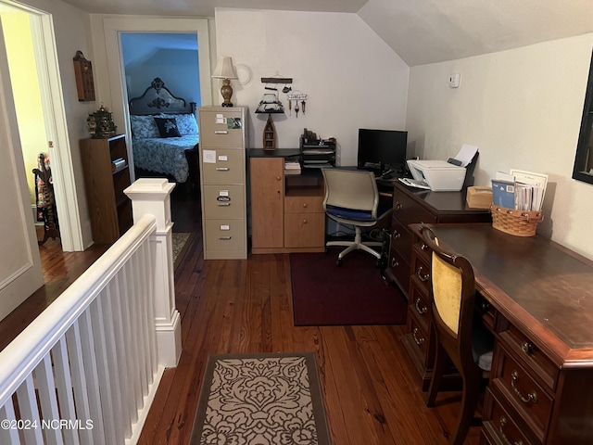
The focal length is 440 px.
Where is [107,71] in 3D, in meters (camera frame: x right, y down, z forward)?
(-1.89, -1.51, 4.39)

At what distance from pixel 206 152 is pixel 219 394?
2154 millimetres

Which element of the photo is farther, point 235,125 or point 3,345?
point 235,125

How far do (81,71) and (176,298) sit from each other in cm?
231

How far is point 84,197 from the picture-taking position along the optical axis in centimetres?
414

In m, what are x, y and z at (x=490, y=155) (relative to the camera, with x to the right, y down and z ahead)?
(1.19, -0.41, 2.69)

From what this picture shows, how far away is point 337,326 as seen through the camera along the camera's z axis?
2795 mm

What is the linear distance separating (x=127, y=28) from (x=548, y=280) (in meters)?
4.27

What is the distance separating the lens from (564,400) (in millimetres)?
1183

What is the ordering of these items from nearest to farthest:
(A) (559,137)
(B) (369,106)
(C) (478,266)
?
(C) (478,266) < (A) (559,137) < (B) (369,106)

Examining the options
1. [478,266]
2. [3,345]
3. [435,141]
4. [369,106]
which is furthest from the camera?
[369,106]

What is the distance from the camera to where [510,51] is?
8.04ft

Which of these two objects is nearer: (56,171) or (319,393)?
(319,393)

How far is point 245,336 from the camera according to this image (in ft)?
8.77

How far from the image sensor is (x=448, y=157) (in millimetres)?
3307

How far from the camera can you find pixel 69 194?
393 centimetres

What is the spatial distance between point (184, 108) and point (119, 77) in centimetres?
347

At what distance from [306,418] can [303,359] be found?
46 centimetres

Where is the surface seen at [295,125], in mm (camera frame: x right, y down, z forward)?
(-13, -939, 4262)

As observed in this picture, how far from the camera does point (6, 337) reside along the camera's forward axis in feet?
8.62

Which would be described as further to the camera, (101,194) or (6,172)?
(101,194)

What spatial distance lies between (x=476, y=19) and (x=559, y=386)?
80.4 inches

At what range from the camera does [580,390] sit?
1.18 m
